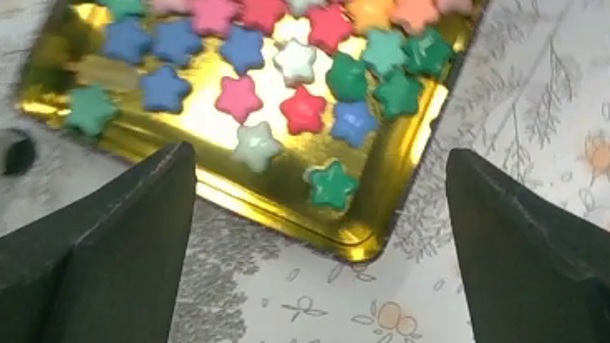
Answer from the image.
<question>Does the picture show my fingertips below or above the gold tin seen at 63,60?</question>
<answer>below</answer>
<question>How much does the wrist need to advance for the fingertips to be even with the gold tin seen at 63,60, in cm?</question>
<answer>11.8 cm</answer>
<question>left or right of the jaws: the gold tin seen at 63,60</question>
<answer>left</answer>
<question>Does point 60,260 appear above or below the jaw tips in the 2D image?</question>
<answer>below</answer>
